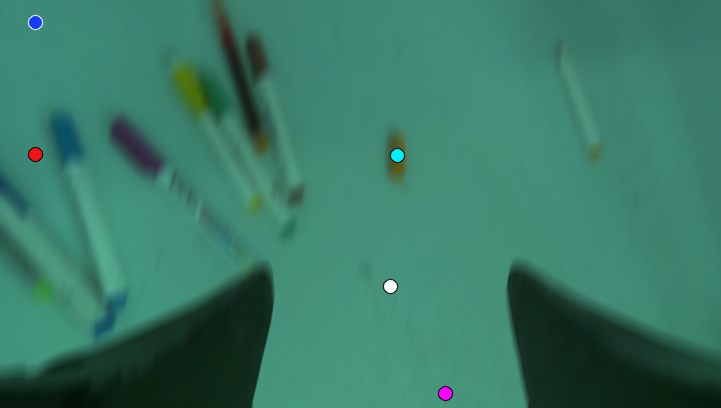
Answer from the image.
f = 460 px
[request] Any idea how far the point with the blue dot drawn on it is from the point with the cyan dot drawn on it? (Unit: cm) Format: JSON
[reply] {"answer_cm": 25.0}
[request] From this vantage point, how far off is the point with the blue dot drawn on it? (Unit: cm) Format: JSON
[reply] {"answer_cm": 31.2}
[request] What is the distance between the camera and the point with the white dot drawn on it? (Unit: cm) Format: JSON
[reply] {"answer_cm": 34.1}
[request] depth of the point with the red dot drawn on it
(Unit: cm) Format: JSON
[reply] {"answer_cm": 29.6}
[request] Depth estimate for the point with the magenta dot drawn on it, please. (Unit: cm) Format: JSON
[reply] {"answer_cm": 33.6}
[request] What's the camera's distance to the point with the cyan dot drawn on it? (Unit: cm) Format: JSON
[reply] {"answer_cm": 35.5}
